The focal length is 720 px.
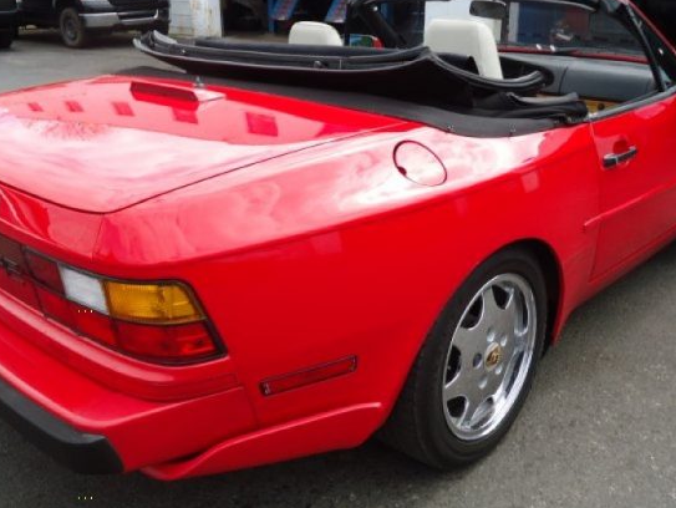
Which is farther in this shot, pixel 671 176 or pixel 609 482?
pixel 671 176

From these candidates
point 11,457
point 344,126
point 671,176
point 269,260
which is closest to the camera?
point 269,260

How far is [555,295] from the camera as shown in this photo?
236 cm

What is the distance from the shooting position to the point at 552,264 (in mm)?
2267

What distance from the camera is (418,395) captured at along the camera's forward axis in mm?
1877

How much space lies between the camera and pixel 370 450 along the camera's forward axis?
2.25 m

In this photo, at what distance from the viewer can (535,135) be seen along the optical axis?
2111 millimetres

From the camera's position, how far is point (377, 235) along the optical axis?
1648 mm

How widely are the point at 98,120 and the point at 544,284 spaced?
1.43 m

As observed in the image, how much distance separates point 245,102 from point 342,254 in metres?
0.75

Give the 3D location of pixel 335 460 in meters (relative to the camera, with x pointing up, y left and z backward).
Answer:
(-0.64, 0.01, -2.22)

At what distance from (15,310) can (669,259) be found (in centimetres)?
320

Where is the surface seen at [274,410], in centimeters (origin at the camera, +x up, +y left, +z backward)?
(-35, 14, -163)

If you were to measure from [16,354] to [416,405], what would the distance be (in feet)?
3.30

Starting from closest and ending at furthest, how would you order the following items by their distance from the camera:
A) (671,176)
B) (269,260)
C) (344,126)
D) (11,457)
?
1. (269,260)
2. (344,126)
3. (11,457)
4. (671,176)

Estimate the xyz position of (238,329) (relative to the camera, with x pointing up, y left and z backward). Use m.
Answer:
(-0.16, 0.21, -1.51)

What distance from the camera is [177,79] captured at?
256 cm

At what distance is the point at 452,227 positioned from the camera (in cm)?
179

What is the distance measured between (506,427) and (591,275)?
0.65 metres

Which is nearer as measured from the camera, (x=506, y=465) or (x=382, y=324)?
(x=382, y=324)

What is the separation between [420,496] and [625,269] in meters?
1.30

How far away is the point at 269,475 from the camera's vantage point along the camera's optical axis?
7.08ft

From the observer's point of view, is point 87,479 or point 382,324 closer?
point 382,324
